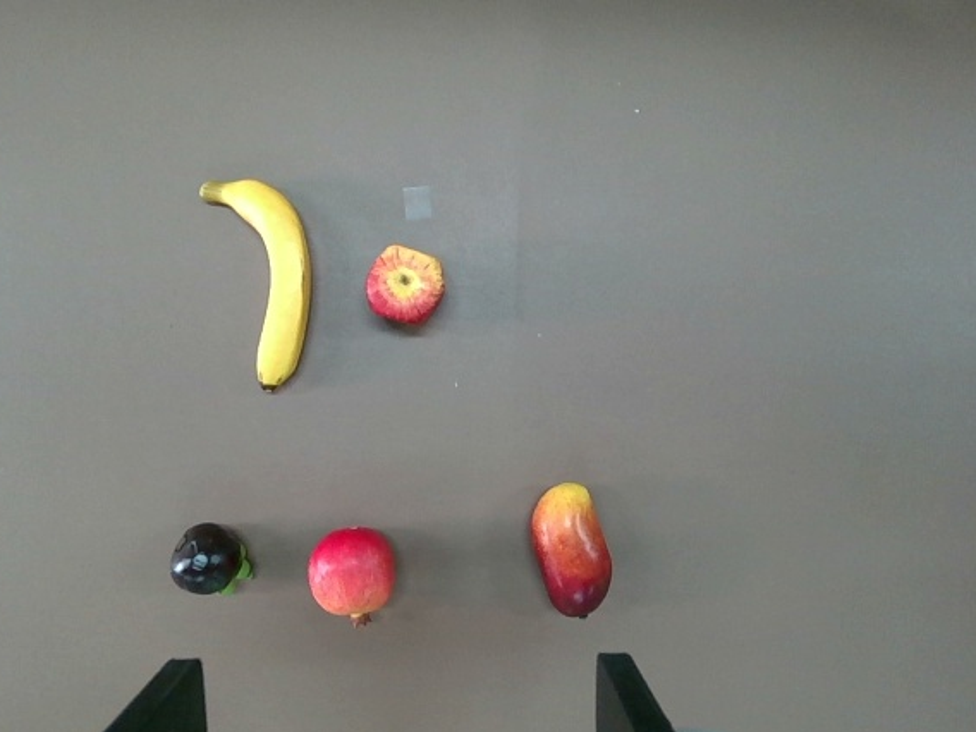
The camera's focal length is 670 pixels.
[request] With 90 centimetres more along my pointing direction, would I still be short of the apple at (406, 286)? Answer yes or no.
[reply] No
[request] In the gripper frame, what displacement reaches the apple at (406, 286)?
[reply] Left by 2.4 centimetres / up by 13.8 centimetres / forward by 40.0 centimetres
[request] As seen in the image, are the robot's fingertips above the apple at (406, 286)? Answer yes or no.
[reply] No
